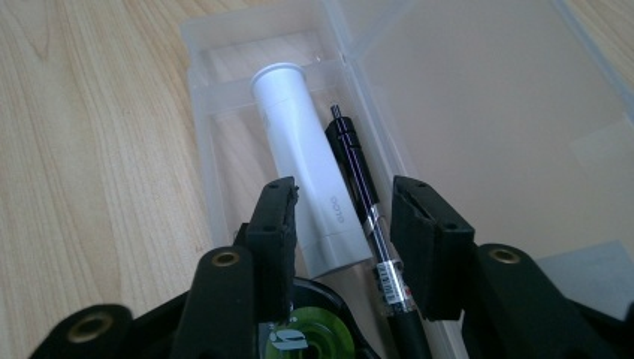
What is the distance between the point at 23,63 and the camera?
171 millimetres

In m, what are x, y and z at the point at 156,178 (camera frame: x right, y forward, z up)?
(-0.074, 0.149, 0.000)

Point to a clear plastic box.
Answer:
[216,45]

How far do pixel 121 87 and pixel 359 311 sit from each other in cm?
15.9

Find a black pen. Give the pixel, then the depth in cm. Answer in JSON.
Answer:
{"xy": [356, 160], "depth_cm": 14.2}

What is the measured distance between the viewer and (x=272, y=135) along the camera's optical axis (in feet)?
0.455

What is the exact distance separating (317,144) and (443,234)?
7.2 centimetres

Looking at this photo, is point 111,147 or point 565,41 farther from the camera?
point 565,41

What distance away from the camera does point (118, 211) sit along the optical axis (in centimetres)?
14.3

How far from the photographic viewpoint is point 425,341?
11.8cm

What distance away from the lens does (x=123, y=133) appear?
15.7 centimetres

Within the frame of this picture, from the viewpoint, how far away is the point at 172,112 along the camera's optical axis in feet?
0.529

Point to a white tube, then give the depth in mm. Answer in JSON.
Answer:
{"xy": [299, 141], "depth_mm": 129}

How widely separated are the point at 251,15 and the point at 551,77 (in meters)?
0.166

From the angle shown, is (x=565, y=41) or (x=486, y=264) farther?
(x=565, y=41)

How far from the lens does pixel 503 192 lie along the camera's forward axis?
148 mm

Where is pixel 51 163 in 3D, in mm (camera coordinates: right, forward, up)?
(-124, 151, 7)

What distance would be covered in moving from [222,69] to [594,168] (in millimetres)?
189

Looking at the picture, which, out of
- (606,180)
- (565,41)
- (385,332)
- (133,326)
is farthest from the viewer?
(565,41)

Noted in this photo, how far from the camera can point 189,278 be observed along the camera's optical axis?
13.3 cm
